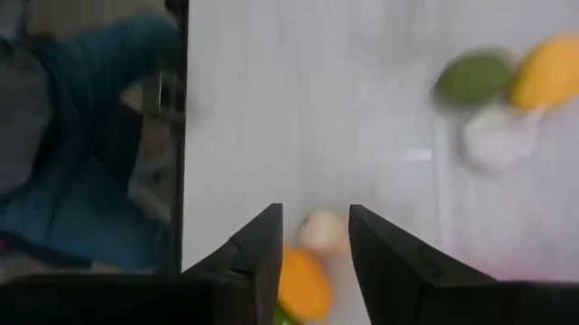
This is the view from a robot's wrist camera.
Should the gripper go up or down in the onboard camera view so it's aimed squarely at the yellow fruit at <545, 88>?
A. up B. down
A
Does the yellow fruit at <545, 88> lie left or right of the jaws?
A. right B. left
A
if the hand moves 40 cm straight ahead, does it still fall short of the yellow fruit at <545, 88>
A. No B. Yes
A
